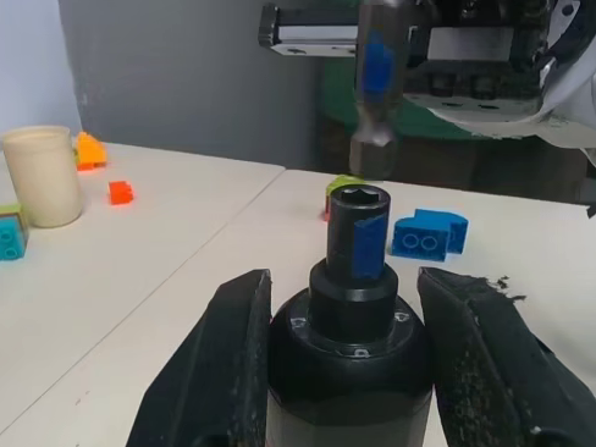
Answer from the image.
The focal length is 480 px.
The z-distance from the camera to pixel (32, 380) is 0.29m.
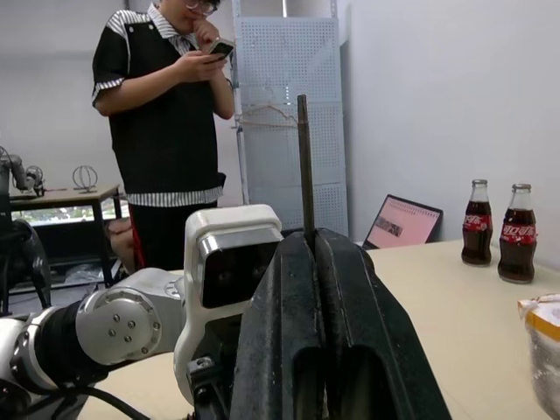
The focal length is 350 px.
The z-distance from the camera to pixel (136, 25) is 0.96m.
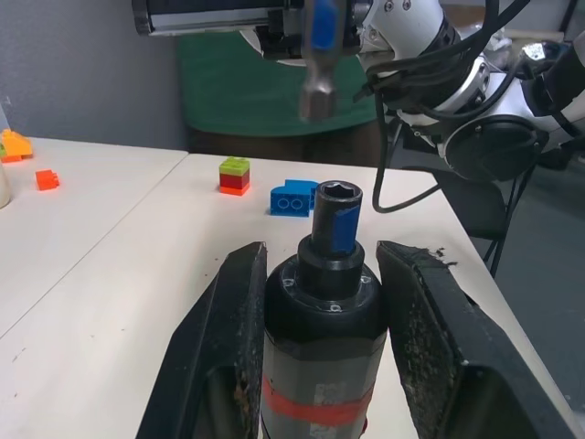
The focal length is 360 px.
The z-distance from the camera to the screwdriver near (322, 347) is 0.08m.
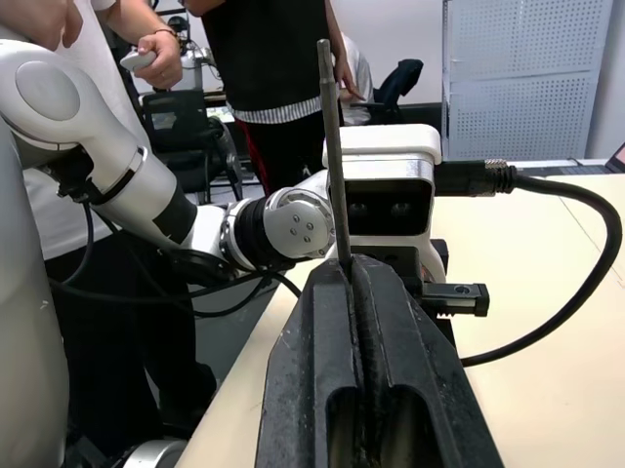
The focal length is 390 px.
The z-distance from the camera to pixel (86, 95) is 0.26m.
